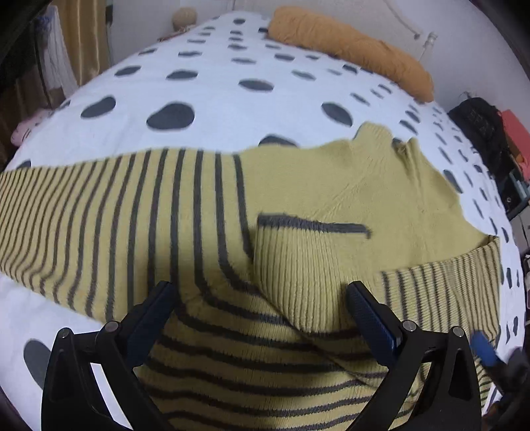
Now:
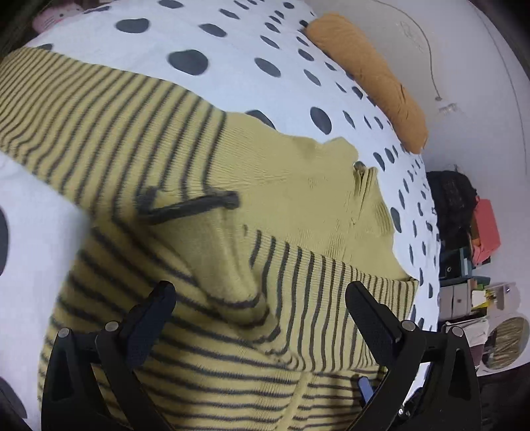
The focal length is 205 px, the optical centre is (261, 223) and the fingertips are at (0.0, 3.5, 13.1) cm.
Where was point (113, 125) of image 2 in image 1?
[117, 224]
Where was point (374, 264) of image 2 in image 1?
[454, 243]
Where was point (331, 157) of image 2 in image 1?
[368, 150]
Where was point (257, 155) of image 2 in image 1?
[294, 187]
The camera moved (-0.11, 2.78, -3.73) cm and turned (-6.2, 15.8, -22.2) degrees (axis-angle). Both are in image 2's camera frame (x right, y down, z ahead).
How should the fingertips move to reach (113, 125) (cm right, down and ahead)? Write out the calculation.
Same point in image 1: (117, 224)
Lens distortion: too large to triangulate
Depth: about 13.2 cm
Right of the camera: about -13.3 cm
Down from the camera: about -8.8 cm
From the fingertips = (right, down, depth) - fingertips = (-13.3, -8.8, 13.2) - (0.0, 3.5, 13.1) = (-13.3, -12.3, 0.1) cm
Between the fingers? no
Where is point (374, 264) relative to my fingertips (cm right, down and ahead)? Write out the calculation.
Same point in image 1: (454, 243)
Lens distortion: too large to triangulate
Depth: about 30.5 cm
Right of the camera: about 19.2 cm
Down from the camera: about 6.9 cm
From the fingertips = (right, down, depth) - fingertips = (19.2, 6.9, 30.5) - (0.0, 3.5, 13.1) = (19.2, 3.4, 17.4) cm
Between the fingers? no
